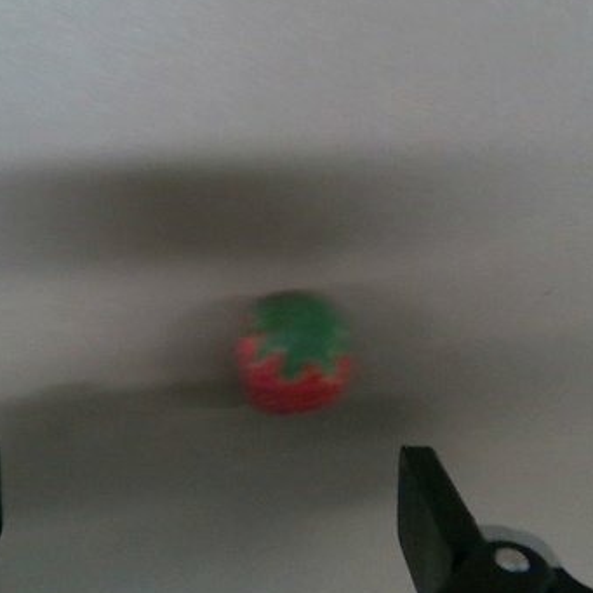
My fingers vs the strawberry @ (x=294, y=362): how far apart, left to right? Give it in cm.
Looks like 2 cm to the right.

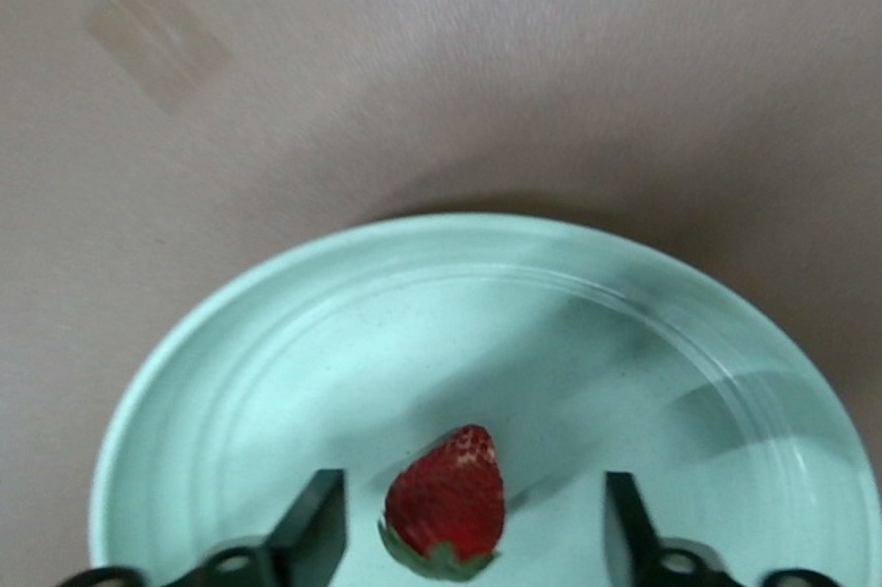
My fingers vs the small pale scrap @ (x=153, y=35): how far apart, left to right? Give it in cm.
Looks like 7 cm to the left.

